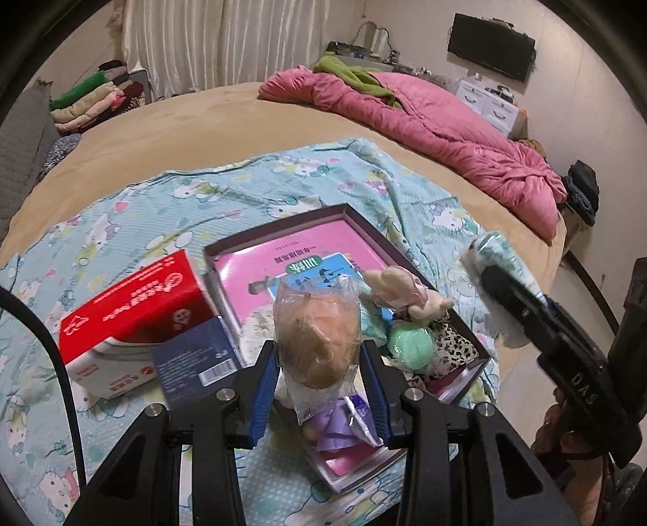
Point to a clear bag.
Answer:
(318, 336)

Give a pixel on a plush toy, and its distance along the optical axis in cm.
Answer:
[398,287], 21.4 cm

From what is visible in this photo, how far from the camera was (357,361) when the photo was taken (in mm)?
110

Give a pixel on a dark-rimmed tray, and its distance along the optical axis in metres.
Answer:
(352, 213), 0.365 metres

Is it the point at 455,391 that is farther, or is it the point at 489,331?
the point at 489,331

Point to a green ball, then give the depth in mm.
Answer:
[411, 342], 217 mm

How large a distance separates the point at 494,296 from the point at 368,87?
101.2 cm

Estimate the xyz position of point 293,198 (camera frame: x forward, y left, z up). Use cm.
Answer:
(41.5, 4.8, 14.8)

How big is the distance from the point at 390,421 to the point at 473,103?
7.286ft

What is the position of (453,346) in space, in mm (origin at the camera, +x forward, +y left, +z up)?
(235, -142, -69)

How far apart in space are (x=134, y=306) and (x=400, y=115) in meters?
0.865

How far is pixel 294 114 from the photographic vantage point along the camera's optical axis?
2.430 feet

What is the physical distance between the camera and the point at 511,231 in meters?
0.461

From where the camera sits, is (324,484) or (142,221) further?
(142,221)

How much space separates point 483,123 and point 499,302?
0.978 meters

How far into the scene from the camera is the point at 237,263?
30.1 cm

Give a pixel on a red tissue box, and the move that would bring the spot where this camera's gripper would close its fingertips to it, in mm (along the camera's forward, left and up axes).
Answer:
[134,300], offset (42, 164, 20)

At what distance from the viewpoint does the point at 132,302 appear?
0.171m

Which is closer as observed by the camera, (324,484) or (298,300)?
(298,300)

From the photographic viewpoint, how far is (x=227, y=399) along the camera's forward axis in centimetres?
7.4

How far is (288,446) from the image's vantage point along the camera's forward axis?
0.640 ft

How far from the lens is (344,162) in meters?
0.527
